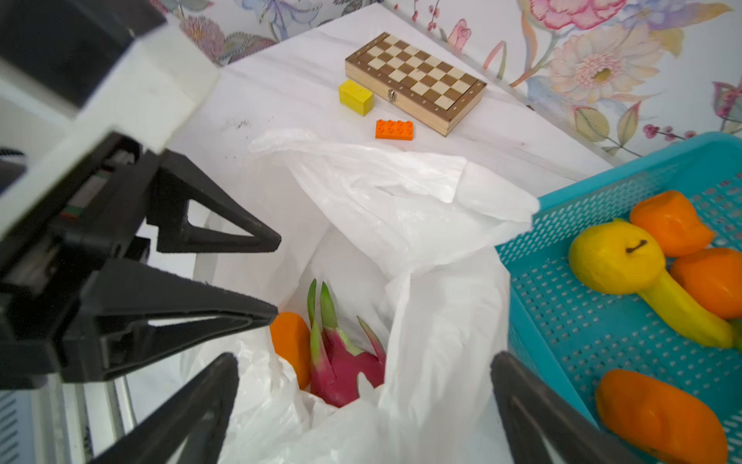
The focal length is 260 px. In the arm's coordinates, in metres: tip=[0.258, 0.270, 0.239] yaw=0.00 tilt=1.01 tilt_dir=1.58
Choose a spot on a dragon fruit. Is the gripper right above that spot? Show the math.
Dragon fruit: at (341, 360)
Going straight down, the gripper lands at: (363, 378)
Error right in the picture: about -0.020 m
Error up in the picture: about 0.014 m
Picture right, in the arm's axes = (cos(yaw), sin(yaw)) = (cos(0.00), sin(0.00)) = (1.000, 0.000)
Picture up, in the arm's axes = (-sin(yaw), cos(yaw)) = (0.000, 1.000)
Move = error right * picture right + error up * picture up = -0.020 * (1.000, 0.000) + 0.014 * (0.000, 1.000) = (-0.020, 0.014) m
New position = tip + move = (0.258, 0.270) + (-0.020, 0.014) = (0.238, 0.284) m
Length of the move = sqrt((-0.020)^2 + 0.014^2) = 0.024 m
Lined up (within 0.02 m)? 0.024 >= 0.02, so no
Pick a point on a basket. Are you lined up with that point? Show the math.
Basket: at (581, 332)
Going straight down, the gripper lands at: (363, 378)
Error right in the picture: about 0.253 m
Error up in the picture: about 0.041 m
Picture right, in the arm's axes = (cos(yaw), sin(yaw)) = (cos(0.00), sin(0.00)) = (1.000, 0.000)
Picture up, in the arm's axes = (-sin(yaw), cos(yaw)) = (0.000, 1.000)
Move = error right * picture right + error up * picture up = 0.253 * (1.000, 0.000) + 0.041 * (0.000, 1.000) = (0.253, 0.041) m
New position = tip + move = (0.258, 0.270) + (0.253, 0.041) = (0.511, 0.311) m
Length of the move = sqrt(0.253^2 + 0.041^2) = 0.256 m
Lined up (within 0.02 m)? 0.256 >= 0.02, so no
